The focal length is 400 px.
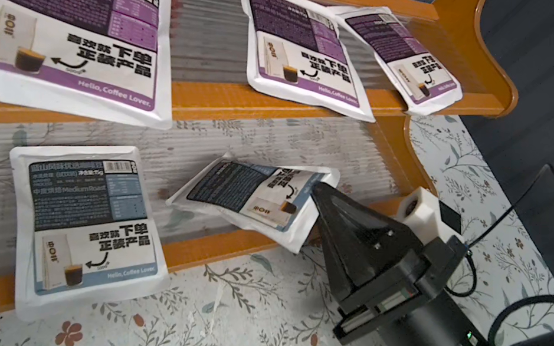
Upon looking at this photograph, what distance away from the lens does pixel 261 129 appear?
46.0 cm

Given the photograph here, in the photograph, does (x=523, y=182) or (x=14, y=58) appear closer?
(x=14, y=58)

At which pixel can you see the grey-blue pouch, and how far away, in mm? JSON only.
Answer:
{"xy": [248, 194], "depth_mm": 322}

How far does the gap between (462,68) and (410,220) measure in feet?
0.594

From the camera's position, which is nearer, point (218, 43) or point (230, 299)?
point (218, 43)

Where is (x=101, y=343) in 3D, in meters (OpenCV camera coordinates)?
(-0.125, 0.112, 0.279)

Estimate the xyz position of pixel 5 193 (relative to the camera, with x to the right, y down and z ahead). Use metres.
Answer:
(-0.206, 0.014, 0.286)

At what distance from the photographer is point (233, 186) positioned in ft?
1.105

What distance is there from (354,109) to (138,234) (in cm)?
17.7

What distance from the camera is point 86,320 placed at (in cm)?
28.1

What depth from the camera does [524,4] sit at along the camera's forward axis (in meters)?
0.710

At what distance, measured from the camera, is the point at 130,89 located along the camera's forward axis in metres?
0.186

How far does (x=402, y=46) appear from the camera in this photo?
35.6 cm

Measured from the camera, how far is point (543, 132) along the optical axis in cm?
70.1

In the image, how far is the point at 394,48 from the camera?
346mm

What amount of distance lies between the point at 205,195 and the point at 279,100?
12.4 cm

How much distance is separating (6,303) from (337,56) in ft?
0.892

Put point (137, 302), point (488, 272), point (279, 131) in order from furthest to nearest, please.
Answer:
point (488, 272) > point (279, 131) > point (137, 302)
